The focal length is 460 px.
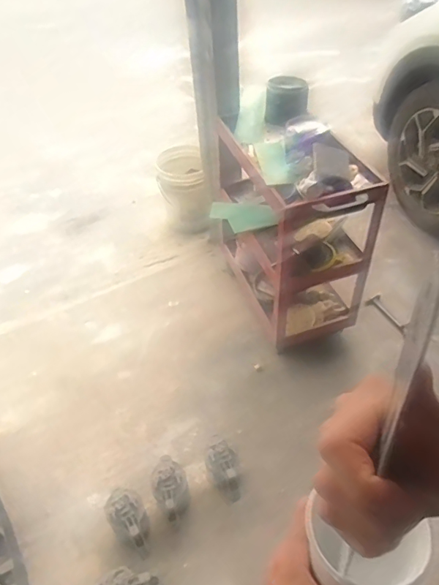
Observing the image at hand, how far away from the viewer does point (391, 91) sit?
2045mm

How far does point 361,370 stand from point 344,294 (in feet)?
0.960

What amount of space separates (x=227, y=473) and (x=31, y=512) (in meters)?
0.646

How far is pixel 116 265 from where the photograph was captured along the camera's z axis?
2.222 meters

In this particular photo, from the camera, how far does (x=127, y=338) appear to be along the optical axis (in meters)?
1.926

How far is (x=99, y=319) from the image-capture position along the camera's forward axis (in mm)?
2008

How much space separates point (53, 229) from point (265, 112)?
1.344m

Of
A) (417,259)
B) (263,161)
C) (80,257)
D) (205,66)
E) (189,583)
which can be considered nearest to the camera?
(189,583)

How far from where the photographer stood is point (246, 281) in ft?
6.421

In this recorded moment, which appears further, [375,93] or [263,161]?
[375,93]

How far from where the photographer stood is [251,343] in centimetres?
182.9

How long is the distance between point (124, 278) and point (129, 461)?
34.93 inches

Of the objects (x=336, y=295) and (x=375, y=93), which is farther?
(x=375, y=93)

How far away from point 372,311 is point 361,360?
0.250m

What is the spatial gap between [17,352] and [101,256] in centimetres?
60.7

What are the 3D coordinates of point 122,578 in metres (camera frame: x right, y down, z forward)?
(-0.245, 0.721, 1.171)

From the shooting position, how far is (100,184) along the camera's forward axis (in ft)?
8.696

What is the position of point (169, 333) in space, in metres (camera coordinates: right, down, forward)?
(-0.209, 0.169, 1.934)

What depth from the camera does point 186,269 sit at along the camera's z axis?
2166mm

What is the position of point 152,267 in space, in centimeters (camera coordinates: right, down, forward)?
(-31.8, -12.0, 220.2)

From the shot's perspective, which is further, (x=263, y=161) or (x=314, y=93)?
(x=314, y=93)

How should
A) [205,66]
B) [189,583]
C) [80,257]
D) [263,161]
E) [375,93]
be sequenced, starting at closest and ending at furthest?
1. [189,583]
2. [263,161]
3. [205,66]
4. [80,257]
5. [375,93]

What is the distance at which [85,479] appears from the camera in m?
1.522
